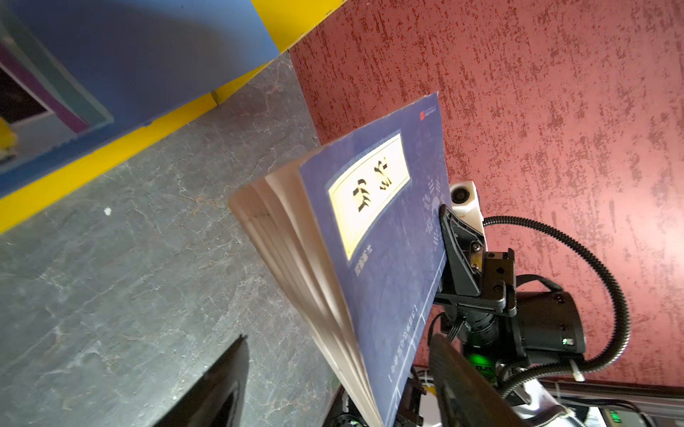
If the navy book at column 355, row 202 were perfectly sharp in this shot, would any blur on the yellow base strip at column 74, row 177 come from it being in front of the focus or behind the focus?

behind the focus

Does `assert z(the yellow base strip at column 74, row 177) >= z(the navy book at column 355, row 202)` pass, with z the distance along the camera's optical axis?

yes

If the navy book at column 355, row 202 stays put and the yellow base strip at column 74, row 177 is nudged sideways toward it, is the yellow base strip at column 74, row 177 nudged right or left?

right

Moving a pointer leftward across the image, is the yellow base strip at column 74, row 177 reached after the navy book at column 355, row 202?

yes

